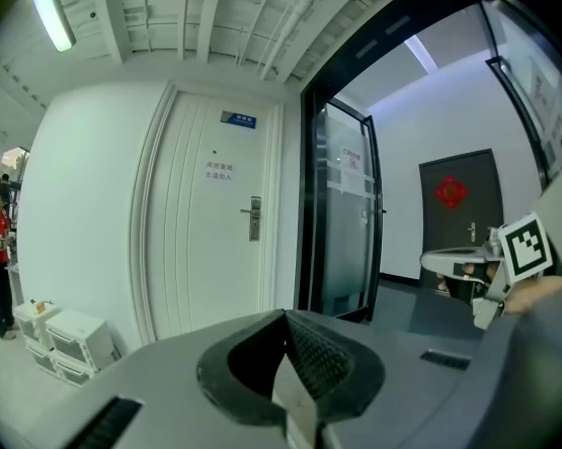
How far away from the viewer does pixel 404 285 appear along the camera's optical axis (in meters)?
2.537

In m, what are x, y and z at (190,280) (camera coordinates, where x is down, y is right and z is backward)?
(0.388, -0.634, -0.943)

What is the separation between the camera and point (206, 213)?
1.024 m

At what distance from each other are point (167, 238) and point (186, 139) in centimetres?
75.3

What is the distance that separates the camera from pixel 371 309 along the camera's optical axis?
1.320m

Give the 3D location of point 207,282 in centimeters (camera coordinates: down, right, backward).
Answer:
(41.2, -53.0, -98.7)

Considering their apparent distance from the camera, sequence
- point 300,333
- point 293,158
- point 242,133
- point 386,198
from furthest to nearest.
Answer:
point 386,198, point 293,158, point 242,133, point 300,333

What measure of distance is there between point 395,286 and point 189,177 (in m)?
3.847

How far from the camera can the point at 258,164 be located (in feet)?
3.955

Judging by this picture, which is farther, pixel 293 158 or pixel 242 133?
pixel 293 158

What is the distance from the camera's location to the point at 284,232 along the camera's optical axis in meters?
1.217

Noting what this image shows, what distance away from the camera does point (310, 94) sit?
1306 millimetres

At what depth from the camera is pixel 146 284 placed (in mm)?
798

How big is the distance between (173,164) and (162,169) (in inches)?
3.46

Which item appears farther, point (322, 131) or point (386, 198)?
point (386, 198)

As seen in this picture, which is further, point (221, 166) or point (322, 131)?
point (322, 131)

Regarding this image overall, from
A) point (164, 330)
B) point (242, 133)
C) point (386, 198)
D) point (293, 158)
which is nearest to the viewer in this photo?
point (164, 330)

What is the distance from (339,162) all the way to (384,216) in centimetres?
266.9

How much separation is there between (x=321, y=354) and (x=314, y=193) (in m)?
1.169

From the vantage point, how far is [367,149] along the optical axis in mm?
1486

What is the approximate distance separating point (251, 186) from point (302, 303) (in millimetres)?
1033

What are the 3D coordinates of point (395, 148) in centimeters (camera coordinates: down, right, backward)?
(-187.2, 272.0, -293.9)

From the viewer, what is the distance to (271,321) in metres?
0.086
